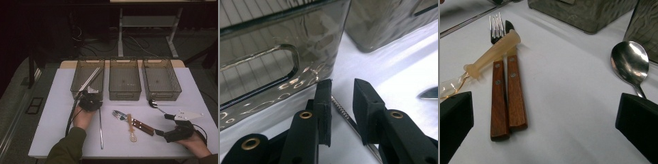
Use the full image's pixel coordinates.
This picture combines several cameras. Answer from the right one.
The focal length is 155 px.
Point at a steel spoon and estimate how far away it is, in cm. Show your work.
Location: (630, 62)
Endpoints: (614, 46), (646, 76)
Apparent size = √((646 − 614)² + (76 − 46)²) = 44 px
Actual size ≈ 4.4 cm
Depth = focal length × actual size ÷ apparent size = 155 × 4.4 ÷ 44 = 15.5 cm
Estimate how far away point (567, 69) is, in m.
0.178
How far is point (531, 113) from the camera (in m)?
0.147
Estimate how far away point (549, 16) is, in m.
0.261
